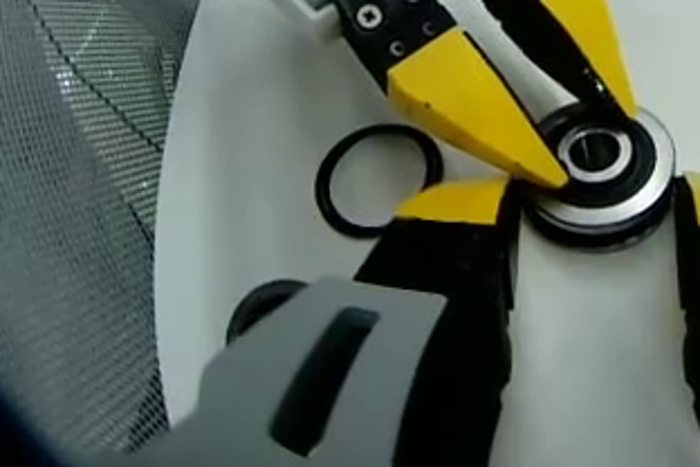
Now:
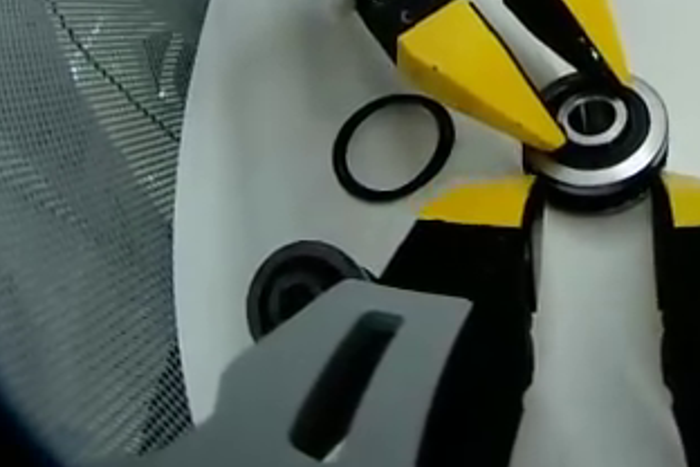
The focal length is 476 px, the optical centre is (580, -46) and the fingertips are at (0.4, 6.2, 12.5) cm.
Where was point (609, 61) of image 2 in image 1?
[614, 93]
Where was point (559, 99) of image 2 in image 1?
[559, 132]
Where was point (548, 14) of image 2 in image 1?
[549, 42]
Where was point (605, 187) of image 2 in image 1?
[609, 225]
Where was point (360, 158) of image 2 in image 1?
[344, 190]
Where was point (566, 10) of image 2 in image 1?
[568, 37]
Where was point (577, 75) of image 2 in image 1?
[579, 105]
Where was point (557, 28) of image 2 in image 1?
[559, 56]
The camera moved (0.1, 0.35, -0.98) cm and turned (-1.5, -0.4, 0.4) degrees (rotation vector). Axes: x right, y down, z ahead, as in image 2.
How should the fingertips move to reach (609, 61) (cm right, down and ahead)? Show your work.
Match in image 1: (614, 93)
Lens distortion: too large to triangulate
Depth by eye ≈ 13.1 cm
Right of the camera = (x - centre x) · depth / focal length = (609 - 580) · 13.1 / 476 = 0.8 cm
Down from the camera = (y - centre y) · depth / focal length = (61 - (-46)) · 13.1 / 476 = 2.9 cm
Offset = (right, down, depth) - fingertips = (0.8, 2.9, 13.1) - (0.4, 6.2, 12.5) = (0.4, -3.3, 0.6) cm
Is that point where the fingertips would close? no
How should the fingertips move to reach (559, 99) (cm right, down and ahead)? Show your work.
Match in image 1: (559, 132)
Lens distortion: too large to triangulate
Depth by eye ≈ 13.2 cm
Right of the camera ≈ -0.6 cm
Down from the camera ≈ 4.2 cm
Offset = (right, down, depth) - fingertips = (-0.6, 4.2, 13.2) - (0.4, 6.2, 12.5) = (-1.0, -2.0, 0.7) cm
Is that point where the fingertips would close? no
